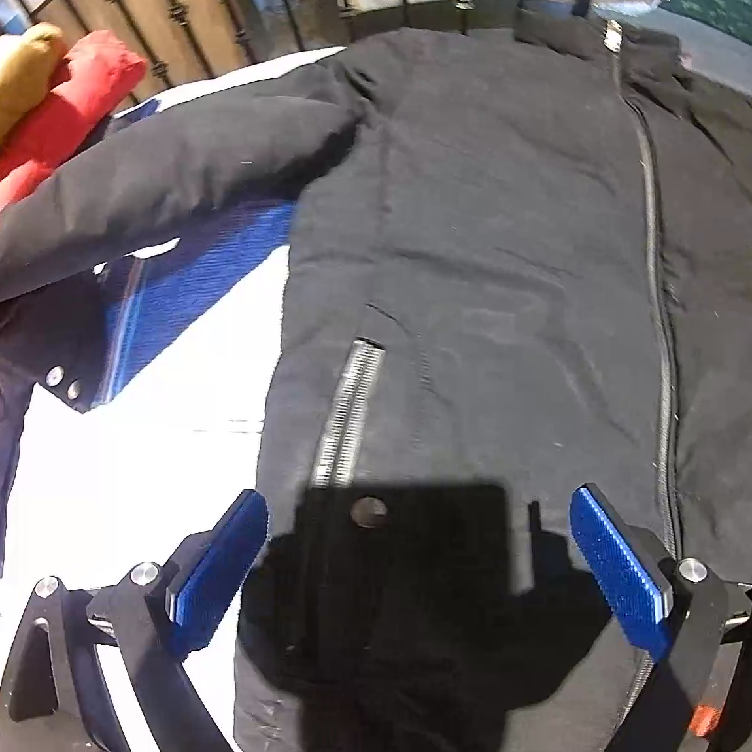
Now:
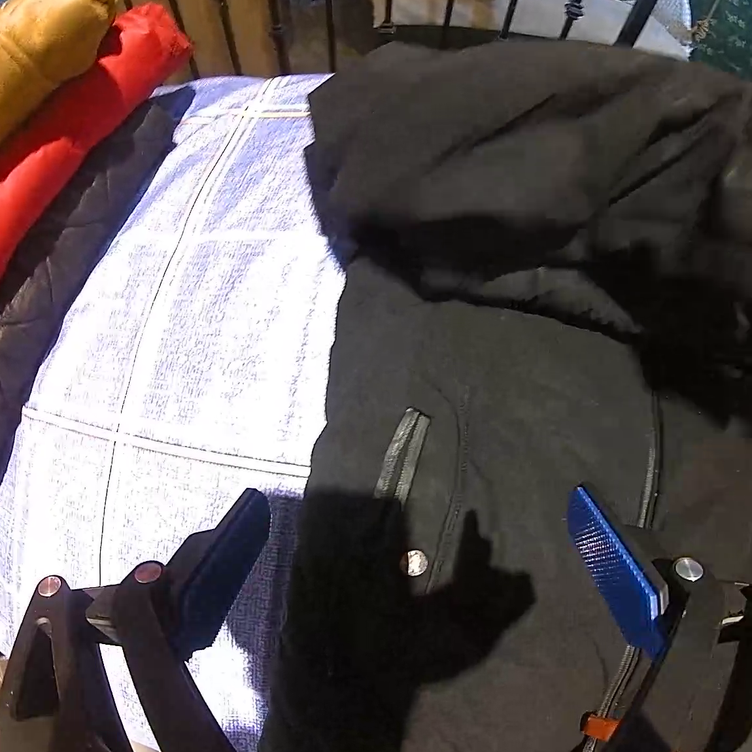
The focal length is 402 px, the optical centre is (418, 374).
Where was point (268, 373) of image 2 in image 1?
[229, 336]
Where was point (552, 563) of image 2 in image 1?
[547, 509]
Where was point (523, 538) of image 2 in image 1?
[506, 479]
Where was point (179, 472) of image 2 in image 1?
[155, 448]
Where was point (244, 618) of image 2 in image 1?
hidden
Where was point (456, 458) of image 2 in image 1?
[414, 390]
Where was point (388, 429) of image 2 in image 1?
[338, 367]
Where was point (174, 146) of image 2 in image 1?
hidden
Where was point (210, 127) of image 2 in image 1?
hidden
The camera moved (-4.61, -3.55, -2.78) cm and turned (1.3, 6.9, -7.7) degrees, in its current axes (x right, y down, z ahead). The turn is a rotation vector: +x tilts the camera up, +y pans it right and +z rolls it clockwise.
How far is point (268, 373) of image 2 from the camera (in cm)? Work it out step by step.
Match in image 1: (229, 336)
Lens distortion: too large to triangulate
Estimated depth ≈ 24.6 cm
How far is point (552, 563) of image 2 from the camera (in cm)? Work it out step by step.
Match in image 1: (547, 509)
Lens distortion: too large to triangulate
Estimated depth ≈ 19.8 cm
